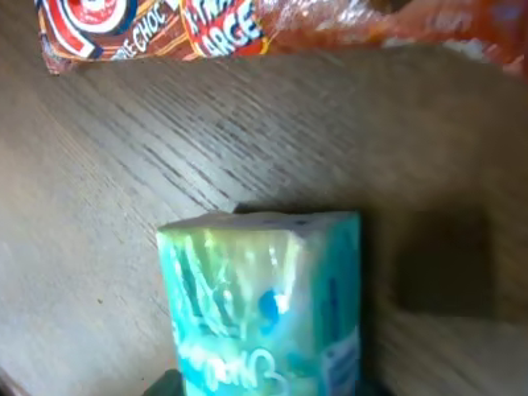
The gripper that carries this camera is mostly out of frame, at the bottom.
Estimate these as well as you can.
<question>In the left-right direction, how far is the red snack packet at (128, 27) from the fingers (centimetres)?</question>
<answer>It's 3.9cm to the left.</answer>
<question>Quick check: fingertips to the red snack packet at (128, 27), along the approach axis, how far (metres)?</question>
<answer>About 0.062m, forward only.</answer>
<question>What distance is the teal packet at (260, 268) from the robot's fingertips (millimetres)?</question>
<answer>It's 28mm.</answer>
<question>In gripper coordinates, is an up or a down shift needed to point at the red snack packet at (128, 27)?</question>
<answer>Go up.</answer>
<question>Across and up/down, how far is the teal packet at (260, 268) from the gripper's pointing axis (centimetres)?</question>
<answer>It's 0.1cm to the left and 2.6cm up in the gripper's frame.</answer>
